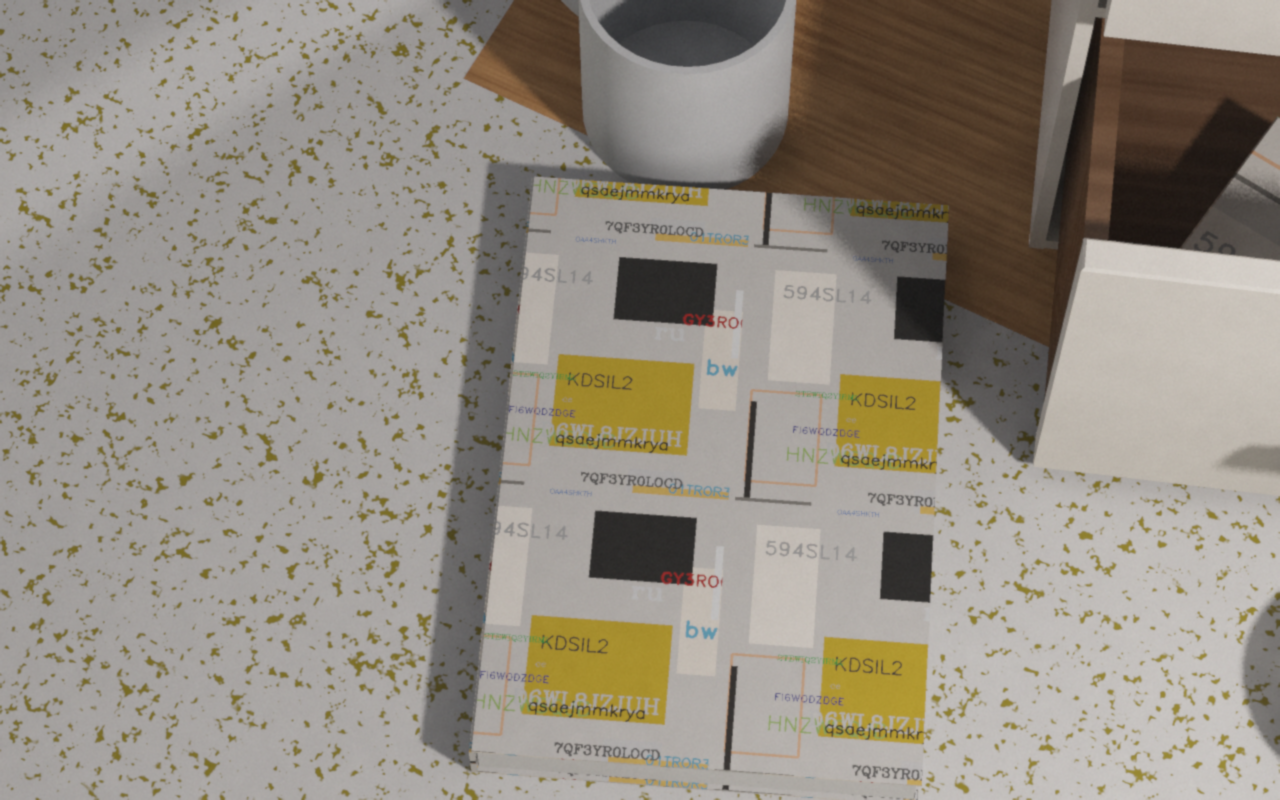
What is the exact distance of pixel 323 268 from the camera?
123.3cm

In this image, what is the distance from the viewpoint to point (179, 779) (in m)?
1.146

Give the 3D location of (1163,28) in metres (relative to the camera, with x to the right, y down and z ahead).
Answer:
(0.169, -0.120, 1.071)

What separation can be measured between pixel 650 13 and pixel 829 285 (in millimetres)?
138

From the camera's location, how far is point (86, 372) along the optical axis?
121.4 centimetres

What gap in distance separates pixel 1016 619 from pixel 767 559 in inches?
3.62

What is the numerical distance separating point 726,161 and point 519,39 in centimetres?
10.5

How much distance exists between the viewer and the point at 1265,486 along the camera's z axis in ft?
3.861

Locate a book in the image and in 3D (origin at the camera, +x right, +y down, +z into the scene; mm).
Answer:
[716,493], at (27, 33, 1168)

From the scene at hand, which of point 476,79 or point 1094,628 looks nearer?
point 1094,628

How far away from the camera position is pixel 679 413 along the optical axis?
1182mm

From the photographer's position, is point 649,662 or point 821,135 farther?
point 821,135

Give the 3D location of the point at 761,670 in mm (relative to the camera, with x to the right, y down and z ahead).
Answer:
(42, 93, 1139)

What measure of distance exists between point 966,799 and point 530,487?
0.187 metres

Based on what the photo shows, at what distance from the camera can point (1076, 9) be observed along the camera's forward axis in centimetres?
110.4

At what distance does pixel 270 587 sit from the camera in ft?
3.861

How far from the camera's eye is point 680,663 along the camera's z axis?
3.742 feet

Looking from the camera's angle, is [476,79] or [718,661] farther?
[476,79]
